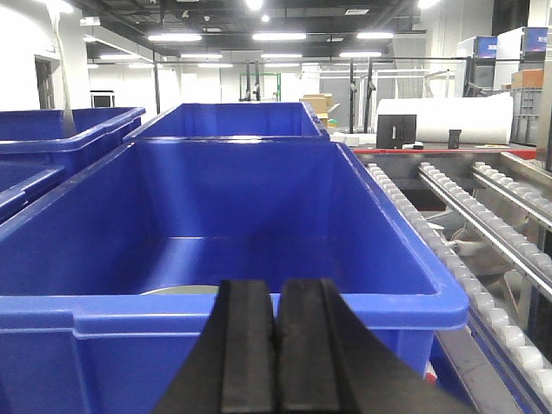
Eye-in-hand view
> I want to know how far the surface at (66, 368) is from the camera. I need it in mm. Digits only.
283
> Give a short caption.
Blue bin beside a roller conveyor
> closer to camera: the surface at (189, 130) or the large blue bin located at (184, 306)?
large blue bin located at (184, 306)
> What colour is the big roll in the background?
The big roll is white.
> From where the camera stands, is the surface at (226, 172) or the surface at (96, 193) closer?
surface at (96, 193)
> Need depth of the surface at (201, 151) from the camera. I need it in mm. Digits only.
688
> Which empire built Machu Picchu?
The Inca Empire built Machu Picchu.
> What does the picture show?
A large, mostly empty blue bin sits beside rows of metal rollers in an industrial space, with dark gripper fingers in the foreground.
